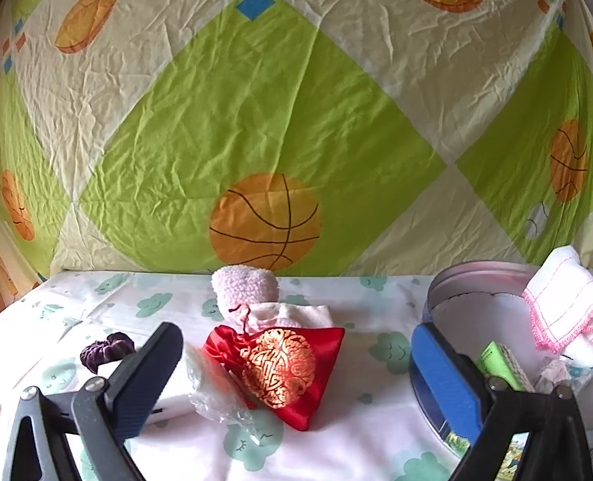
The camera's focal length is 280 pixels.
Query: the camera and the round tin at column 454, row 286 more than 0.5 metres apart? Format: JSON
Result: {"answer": false}
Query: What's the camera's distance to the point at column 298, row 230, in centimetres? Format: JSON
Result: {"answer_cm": 36.2}
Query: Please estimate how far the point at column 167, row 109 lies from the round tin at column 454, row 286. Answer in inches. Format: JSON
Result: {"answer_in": 16.2}
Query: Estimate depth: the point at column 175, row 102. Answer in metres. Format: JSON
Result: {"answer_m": 0.292}
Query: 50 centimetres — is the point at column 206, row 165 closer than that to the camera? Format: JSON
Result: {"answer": true}
